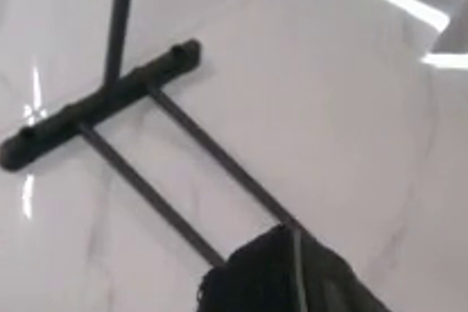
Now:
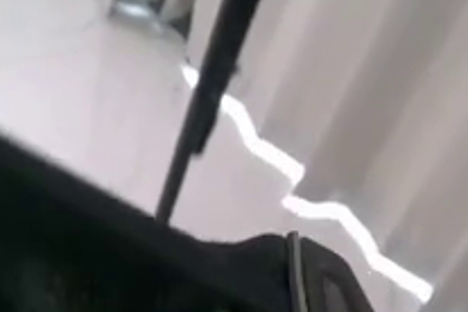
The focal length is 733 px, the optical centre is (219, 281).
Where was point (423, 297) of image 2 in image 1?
[440, 27]
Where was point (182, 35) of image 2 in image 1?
out of view
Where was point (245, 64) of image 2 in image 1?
out of view
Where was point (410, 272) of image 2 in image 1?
[423, 2]
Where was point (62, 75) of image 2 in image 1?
out of view
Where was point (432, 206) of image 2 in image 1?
out of view
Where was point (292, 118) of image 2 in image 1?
out of view
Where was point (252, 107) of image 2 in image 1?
out of view
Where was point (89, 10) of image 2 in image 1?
out of view
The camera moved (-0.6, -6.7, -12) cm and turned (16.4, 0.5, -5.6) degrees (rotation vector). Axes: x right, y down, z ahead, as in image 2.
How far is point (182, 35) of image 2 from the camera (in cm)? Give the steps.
Same point in image 1: out of view, so can't triangulate
Depth by eye ≈ 207.8 cm
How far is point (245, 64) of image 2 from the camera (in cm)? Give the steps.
Same point in image 1: out of view, so can't triangulate
Depth by eye ≈ 188.7 cm
